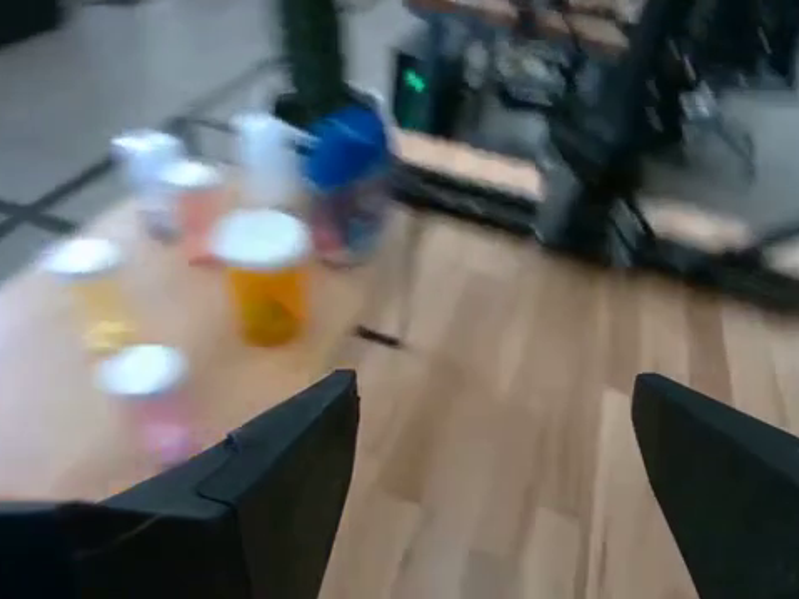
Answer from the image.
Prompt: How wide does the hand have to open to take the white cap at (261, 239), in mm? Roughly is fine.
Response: 51

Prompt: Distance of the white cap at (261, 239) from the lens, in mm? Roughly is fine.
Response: 282

